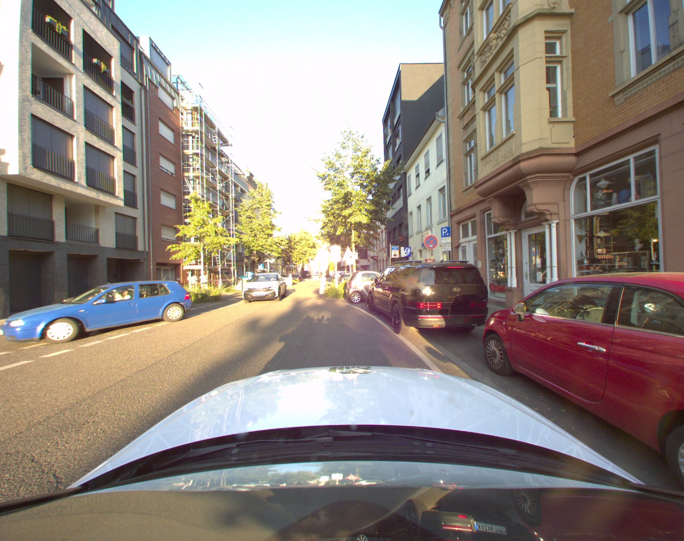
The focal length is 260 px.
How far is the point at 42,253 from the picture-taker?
1239 cm

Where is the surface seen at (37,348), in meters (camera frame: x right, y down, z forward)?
(-7.25, 1.82, 5.99)

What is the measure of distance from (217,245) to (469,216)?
14104 millimetres

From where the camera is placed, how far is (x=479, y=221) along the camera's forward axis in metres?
11.4

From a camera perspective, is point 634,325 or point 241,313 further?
point 241,313

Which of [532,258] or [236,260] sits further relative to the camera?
[236,260]

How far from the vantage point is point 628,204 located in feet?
18.9

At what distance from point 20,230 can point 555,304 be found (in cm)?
1871

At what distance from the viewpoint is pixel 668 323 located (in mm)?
1926

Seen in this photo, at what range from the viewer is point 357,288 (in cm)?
1236

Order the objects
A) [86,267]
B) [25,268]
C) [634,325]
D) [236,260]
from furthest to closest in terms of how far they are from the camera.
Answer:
[236,260] → [86,267] → [25,268] → [634,325]

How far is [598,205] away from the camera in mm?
6503

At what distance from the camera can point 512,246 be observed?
29.2ft

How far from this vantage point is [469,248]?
1283cm

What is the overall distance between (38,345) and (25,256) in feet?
30.8

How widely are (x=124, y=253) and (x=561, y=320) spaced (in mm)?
21688

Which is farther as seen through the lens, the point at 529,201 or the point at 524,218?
the point at 524,218

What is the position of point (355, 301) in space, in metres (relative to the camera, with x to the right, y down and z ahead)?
(0.43, 1.53, 12.20)

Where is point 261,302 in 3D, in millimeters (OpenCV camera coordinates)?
(-4509, 1743, 13578)

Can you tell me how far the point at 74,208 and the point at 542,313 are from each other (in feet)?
71.7

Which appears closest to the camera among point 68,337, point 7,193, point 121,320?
point 68,337

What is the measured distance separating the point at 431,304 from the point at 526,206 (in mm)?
4789

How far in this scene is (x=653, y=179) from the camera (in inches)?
208
